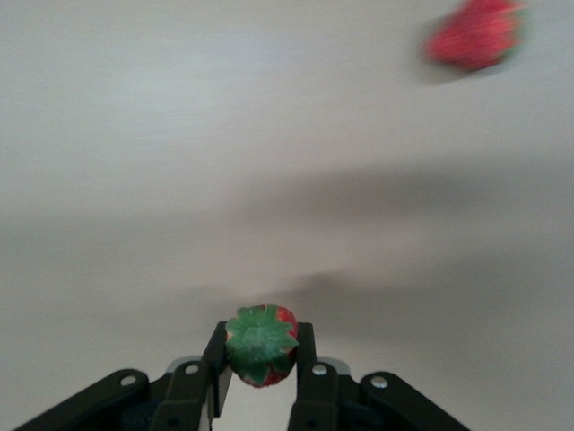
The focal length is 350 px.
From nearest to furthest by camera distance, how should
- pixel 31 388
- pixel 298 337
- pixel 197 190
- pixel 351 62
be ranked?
pixel 298 337 → pixel 351 62 → pixel 197 190 → pixel 31 388

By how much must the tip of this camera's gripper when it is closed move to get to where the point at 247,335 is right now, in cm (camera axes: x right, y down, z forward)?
(-0.5, -1.5, -3.4)

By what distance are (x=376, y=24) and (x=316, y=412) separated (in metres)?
0.174

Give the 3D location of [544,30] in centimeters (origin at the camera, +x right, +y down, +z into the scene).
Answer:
(12.6, -9.1, 17.0)

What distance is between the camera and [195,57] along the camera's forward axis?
18.3 cm

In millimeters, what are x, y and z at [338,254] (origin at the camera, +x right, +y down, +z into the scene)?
(28, 22, 201)

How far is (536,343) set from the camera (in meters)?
0.204

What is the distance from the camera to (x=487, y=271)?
7.74 inches

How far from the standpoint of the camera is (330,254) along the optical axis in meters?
0.201

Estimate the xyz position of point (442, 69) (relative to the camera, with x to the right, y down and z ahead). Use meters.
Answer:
(0.078, -0.075, 0.176)

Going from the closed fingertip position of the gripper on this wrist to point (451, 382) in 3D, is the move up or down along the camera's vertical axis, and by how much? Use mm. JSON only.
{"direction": "down", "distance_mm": 43}

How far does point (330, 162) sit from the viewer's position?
19.0 centimetres

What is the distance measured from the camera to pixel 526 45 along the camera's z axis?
0.562 ft

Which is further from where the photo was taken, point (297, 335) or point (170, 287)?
point (170, 287)

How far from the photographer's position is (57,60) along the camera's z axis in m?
0.188

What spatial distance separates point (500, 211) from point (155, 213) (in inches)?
7.66

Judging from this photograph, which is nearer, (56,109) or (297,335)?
(297,335)

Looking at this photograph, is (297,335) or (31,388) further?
(31,388)

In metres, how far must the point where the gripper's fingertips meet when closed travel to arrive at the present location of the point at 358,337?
0.072

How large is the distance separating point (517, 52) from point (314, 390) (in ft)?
0.606

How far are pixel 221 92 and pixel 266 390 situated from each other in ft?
0.605

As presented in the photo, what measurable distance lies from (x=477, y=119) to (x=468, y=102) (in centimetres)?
1.0

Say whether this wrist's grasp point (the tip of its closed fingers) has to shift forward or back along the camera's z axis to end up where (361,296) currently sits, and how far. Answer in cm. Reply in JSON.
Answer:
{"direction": "forward", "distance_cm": 4.2}

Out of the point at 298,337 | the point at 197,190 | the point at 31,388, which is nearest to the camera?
the point at 298,337

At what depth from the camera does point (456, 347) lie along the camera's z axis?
20.8 cm

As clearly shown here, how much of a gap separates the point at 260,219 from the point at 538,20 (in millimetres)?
172

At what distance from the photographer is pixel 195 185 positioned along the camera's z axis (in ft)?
0.649
